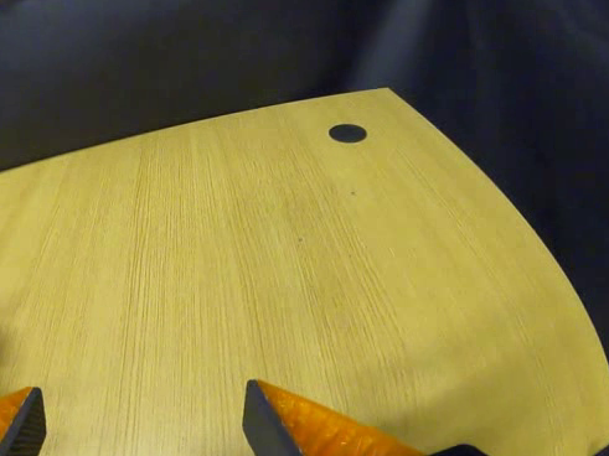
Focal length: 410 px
From where the picture was taken, pixel <163, 366> is about twelve inches away.
Relative to the camera, pixel <75, 124> sits at a depth of twenty-three inches.
As far as I can tell, pixel <0, 36> is seventeen inches from the camera.
